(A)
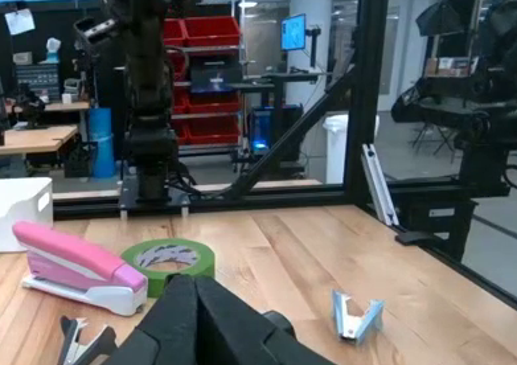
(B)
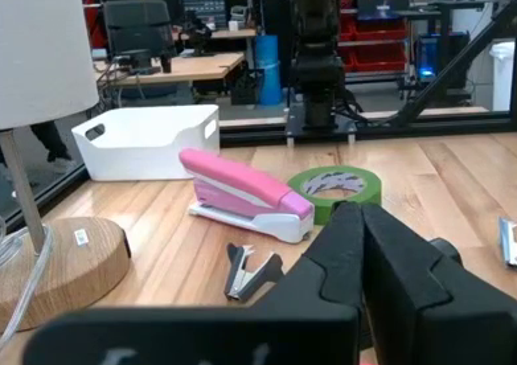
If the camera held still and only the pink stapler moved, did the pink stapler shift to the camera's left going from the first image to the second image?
no
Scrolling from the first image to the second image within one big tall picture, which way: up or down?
down
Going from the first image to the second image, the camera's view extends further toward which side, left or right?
left
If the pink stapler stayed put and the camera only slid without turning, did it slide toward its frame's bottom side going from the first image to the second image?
yes
